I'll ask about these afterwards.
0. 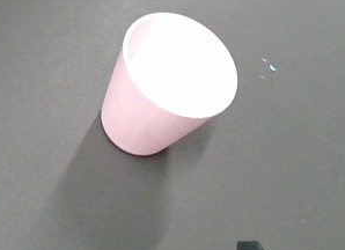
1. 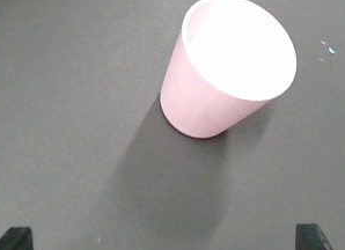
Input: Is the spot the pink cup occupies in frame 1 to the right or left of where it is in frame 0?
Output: right
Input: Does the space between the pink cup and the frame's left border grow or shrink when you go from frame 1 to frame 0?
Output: shrink
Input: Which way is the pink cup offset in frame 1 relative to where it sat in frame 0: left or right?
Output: right
